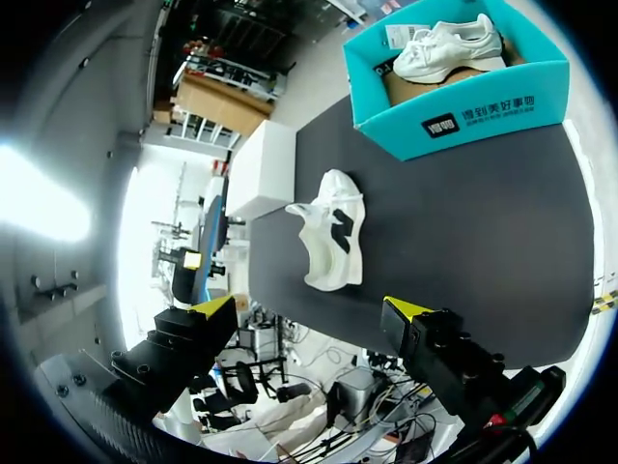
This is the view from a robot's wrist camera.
Operator: Is the surface at x=266, y=316 further back in the scene than the surface at x=474, y=226? True or false?
Robot: true
Operator: Can you tell if the surface at x=379, y=161 is more than 760 mm away from the camera? True or false?
Robot: false
Operator: Which is farther out, the surface at x=320, y=374 or the surface at x=262, y=186?
Robot: surface at x=320, y=374
